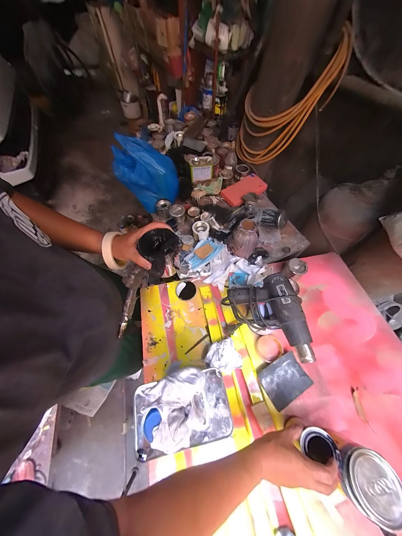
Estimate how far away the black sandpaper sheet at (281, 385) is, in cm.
52.3
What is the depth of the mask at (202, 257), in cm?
73.4
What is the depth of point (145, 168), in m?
0.701
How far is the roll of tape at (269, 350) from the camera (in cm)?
56.7
